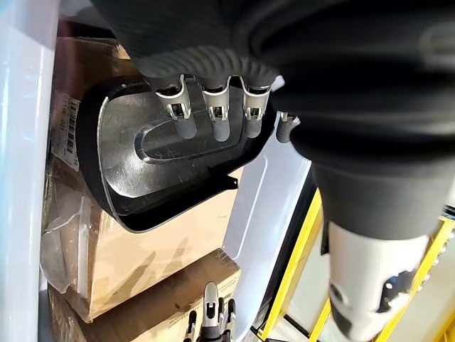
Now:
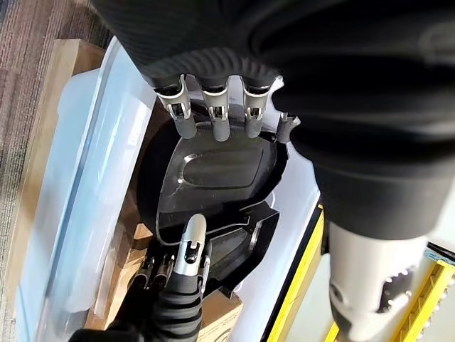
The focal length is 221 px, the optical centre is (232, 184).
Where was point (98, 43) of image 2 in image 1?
out of view
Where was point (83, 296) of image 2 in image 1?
[23, 281]
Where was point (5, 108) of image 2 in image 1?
out of view
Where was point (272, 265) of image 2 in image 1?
[269, 231]
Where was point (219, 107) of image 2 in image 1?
on the gripper
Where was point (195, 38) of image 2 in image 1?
on the gripper
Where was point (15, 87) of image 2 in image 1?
out of view
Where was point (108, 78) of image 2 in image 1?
out of view
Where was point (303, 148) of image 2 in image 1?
on the gripper
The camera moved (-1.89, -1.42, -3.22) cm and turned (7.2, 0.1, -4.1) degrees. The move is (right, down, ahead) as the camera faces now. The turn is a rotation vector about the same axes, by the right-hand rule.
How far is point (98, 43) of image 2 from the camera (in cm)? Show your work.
In image 1: out of view, so can't triangulate
Estimated depth ≈ 46.4 cm
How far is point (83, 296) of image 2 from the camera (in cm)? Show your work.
In image 1: (23, 281)
Lens distortion: small
With the camera's turn undone = (23, 281) rotated by (-7.2, -0.1, 4.1) degrees = (1, 300)
Parallax in x = 1 − 83 = -82 px
Pixels from centre = 1 − 232 = -231 px
Depth = (focal length × move right − pixels from centre × move ahead) ÷ parallax = (221 × (-1.89) − (-231) × (-3.22)) ÷ (-82) = (-417.69 − 743.82) ÷ (-82) = -1161.51 ÷ (-82) = 14.2 cm
